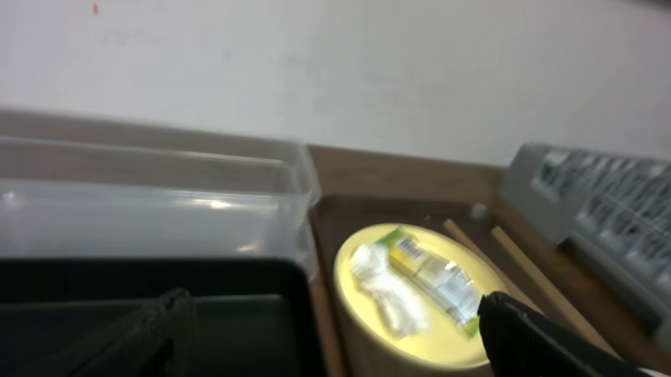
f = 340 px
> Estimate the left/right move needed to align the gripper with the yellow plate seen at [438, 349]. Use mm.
right by 91
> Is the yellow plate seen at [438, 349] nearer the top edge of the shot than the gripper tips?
no
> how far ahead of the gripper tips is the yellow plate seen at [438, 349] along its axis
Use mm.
140
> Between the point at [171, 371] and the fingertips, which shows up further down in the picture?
the point at [171, 371]
